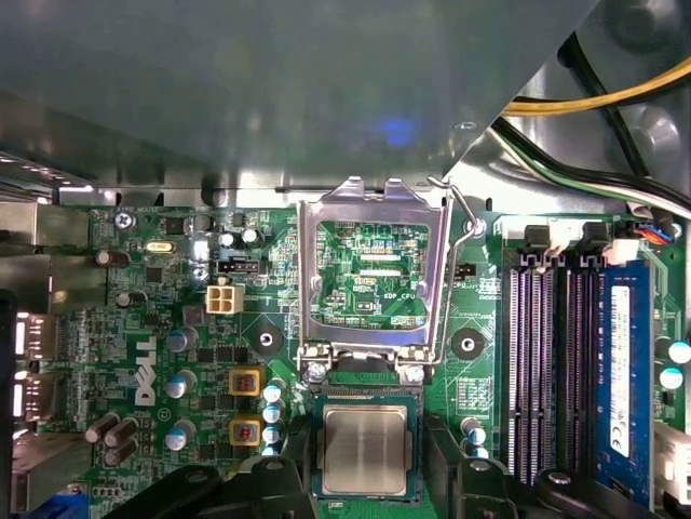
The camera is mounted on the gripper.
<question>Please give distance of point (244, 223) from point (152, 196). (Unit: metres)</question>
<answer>0.041 metres</answer>
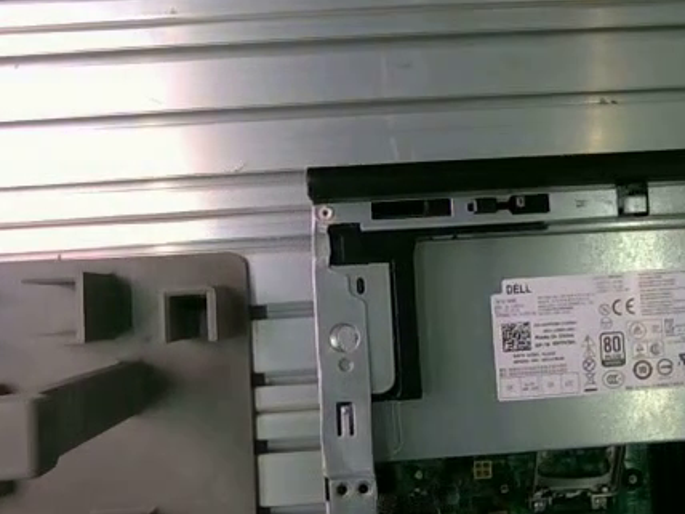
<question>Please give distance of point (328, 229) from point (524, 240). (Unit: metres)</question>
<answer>0.069 metres</answer>
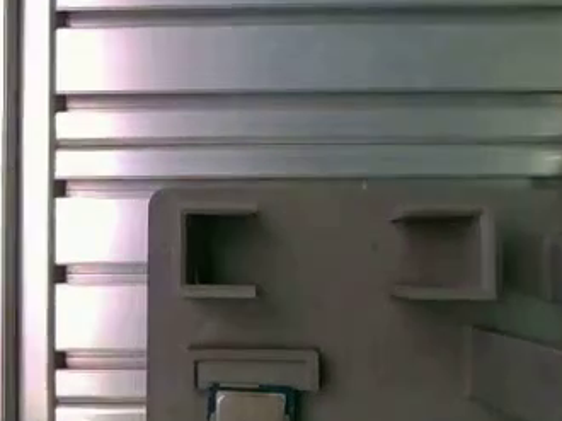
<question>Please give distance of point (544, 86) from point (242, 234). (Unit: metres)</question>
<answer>0.156 metres</answer>
